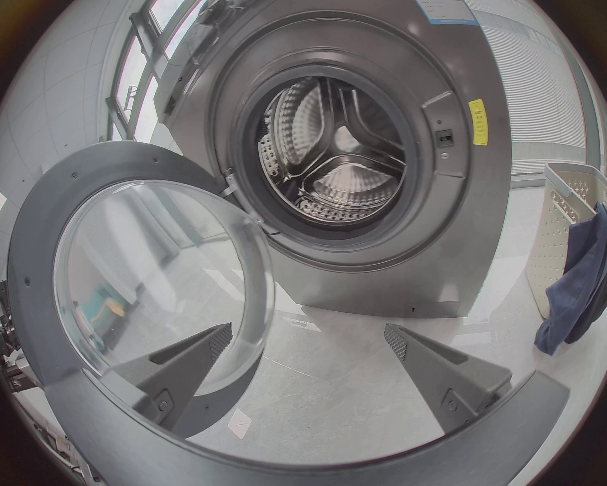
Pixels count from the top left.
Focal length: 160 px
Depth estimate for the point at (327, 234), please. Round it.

36 cm.

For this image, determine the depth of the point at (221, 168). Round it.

32 cm.

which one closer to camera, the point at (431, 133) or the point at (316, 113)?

The point at (431, 133).

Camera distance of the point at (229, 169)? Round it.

31 cm.

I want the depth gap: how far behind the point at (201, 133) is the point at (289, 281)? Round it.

26 cm.

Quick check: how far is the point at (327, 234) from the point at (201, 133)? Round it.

35 cm.

